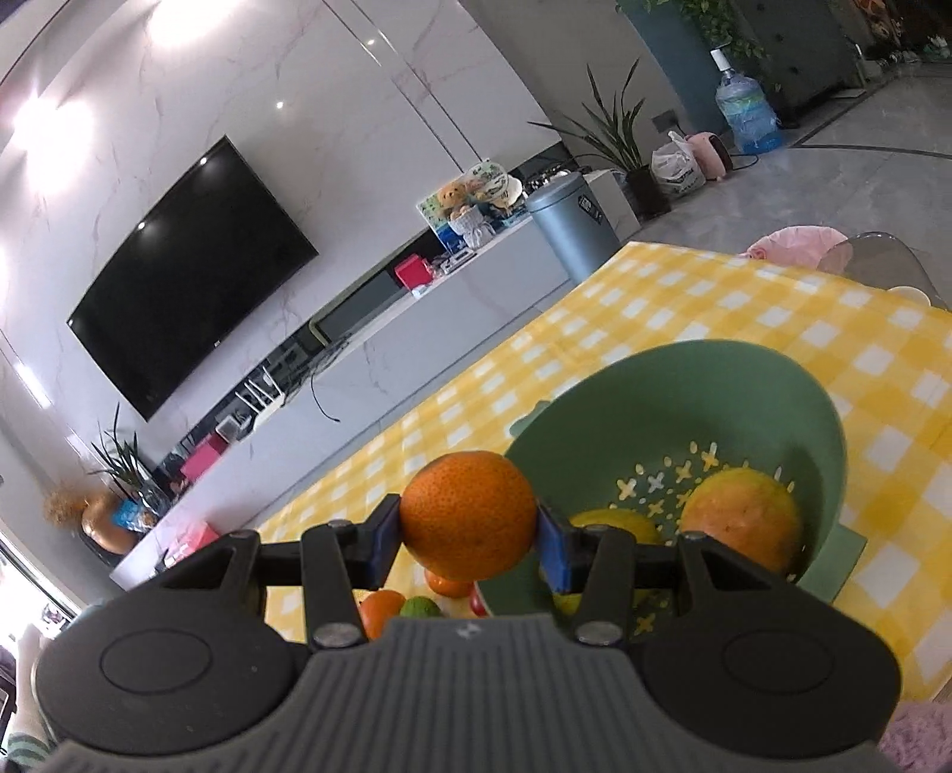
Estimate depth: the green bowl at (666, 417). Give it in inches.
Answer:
About 10.7 in
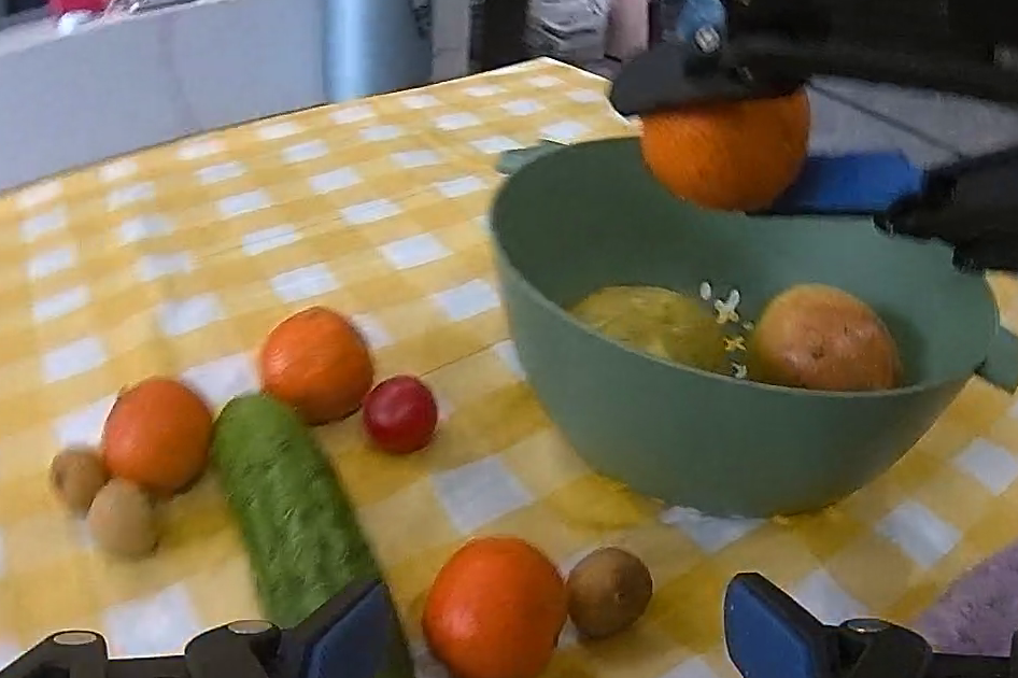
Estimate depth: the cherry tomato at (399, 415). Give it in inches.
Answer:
About 11.2 in
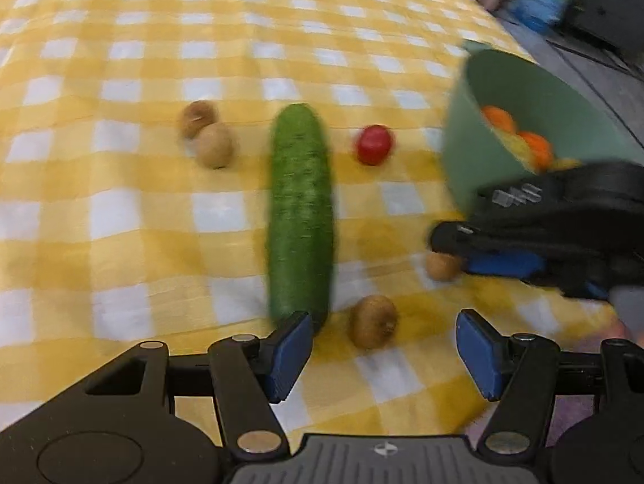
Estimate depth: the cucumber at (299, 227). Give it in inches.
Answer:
About 7.7 in
